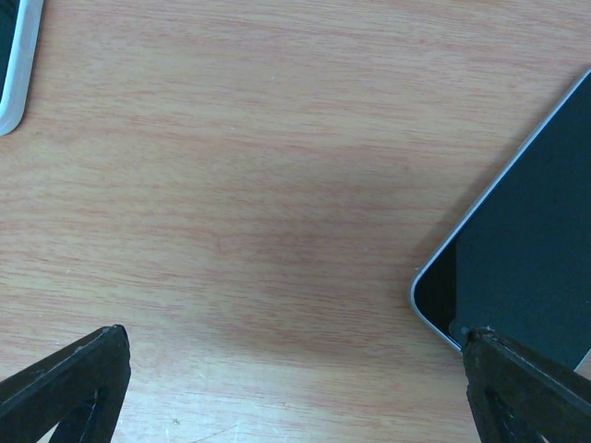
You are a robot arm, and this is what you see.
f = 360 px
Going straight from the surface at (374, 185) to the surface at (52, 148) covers 156 millimetres.
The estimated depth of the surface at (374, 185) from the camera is 166 millimetres.
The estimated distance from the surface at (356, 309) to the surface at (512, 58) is 141 millimetres.
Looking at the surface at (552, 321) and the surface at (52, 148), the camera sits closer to the surface at (552, 321).
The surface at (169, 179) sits 170 millimetres from the camera.
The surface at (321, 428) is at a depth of 152 millimetres.
